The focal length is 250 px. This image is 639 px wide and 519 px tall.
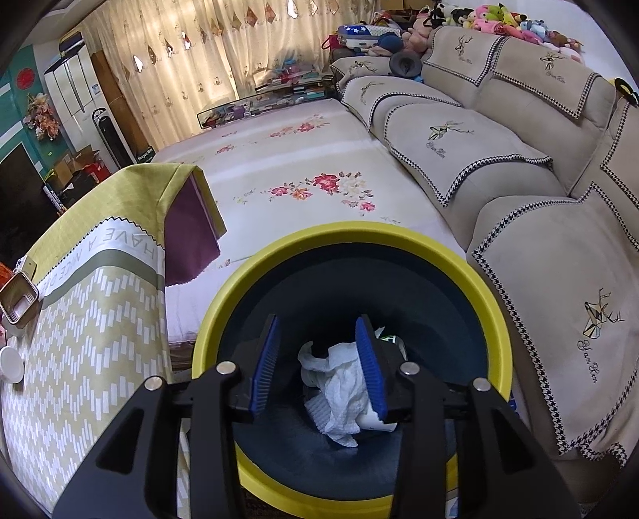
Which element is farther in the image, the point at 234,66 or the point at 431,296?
the point at 234,66

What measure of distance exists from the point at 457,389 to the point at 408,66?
1951 millimetres

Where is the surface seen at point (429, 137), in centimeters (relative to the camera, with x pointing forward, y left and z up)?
(73.5, -40.1, 44.6)

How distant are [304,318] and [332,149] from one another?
117.5 centimetres

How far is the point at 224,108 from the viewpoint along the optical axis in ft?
6.278

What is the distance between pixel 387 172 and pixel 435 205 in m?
0.310

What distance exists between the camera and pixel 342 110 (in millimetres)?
1613

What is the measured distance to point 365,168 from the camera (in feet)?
3.516

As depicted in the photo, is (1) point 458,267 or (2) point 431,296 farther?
(2) point 431,296

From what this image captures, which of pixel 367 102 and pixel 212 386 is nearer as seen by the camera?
pixel 212 386

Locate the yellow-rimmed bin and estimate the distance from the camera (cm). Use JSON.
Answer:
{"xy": [495, 319], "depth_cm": 13.8}

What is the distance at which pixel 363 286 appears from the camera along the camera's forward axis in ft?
0.807

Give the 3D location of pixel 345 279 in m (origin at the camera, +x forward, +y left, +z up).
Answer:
(0.240, -0.027, -0.017)

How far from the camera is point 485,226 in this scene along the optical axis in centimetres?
54.3

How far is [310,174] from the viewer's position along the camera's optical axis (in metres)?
1.097

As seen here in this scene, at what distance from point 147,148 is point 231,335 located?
2.896 metres

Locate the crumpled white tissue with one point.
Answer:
[340,387]

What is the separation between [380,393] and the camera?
0.237 feet

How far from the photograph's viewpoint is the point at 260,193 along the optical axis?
1.065 m
